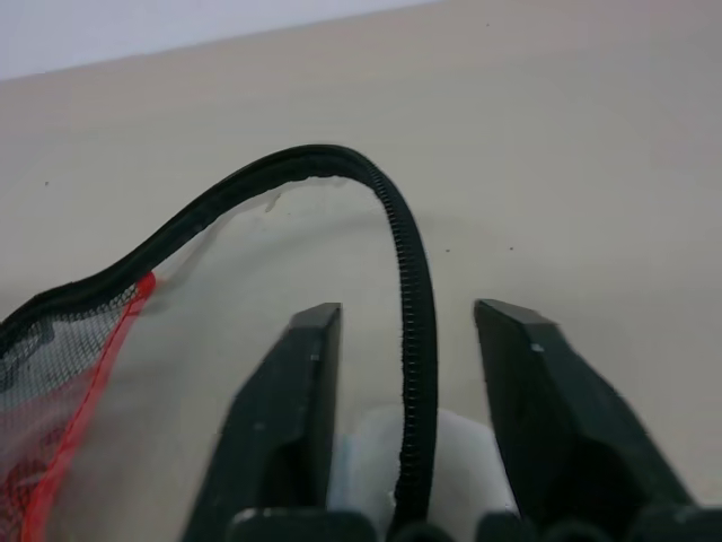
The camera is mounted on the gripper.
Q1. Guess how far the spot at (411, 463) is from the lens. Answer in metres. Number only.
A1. 0.083

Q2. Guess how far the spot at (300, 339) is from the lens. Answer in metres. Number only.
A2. 0.075

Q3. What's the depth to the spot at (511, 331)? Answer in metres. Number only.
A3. 0.080

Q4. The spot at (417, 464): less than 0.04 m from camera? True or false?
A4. false

